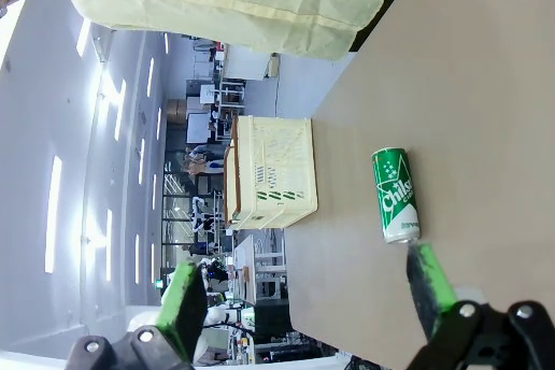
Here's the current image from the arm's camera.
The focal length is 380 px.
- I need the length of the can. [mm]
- It measures roughly 133 mm.
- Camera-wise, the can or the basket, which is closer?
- The nearer one is the can.
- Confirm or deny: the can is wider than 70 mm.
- Nope.
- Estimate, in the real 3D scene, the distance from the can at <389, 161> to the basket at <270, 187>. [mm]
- That's roughly 459 mm.
